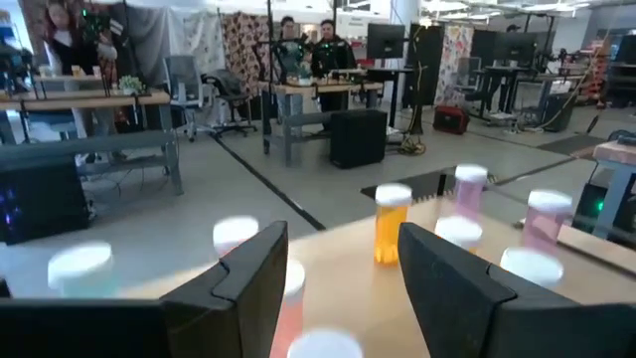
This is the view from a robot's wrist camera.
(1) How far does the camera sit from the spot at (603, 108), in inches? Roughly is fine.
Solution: 189 in
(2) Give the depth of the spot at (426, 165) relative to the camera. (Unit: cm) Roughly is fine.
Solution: 335 cm
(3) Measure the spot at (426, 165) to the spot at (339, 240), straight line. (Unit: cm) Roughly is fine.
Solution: 325 cm
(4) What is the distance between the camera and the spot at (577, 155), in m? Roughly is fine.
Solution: 3.68 m
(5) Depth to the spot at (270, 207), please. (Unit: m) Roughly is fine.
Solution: 2.44 m
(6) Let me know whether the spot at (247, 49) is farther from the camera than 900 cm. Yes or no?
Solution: no
